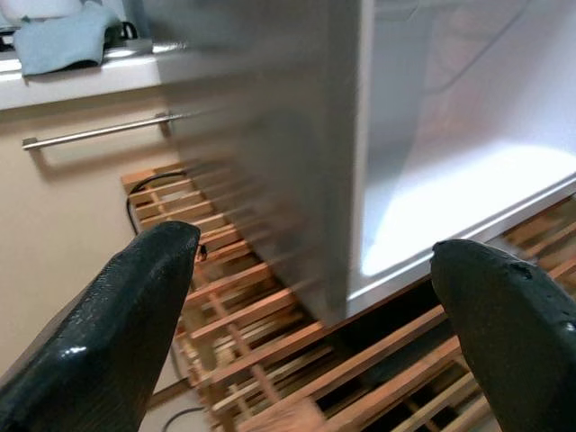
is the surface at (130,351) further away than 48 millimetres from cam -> Yes
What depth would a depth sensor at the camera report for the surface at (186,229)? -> 93 millimetres
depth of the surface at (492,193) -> 410 millimetres
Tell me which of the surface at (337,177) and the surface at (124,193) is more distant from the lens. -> The surface at (124,193)
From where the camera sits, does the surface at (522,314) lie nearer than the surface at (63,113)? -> Yes
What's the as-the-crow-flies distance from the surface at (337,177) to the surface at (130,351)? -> 175 millimetres
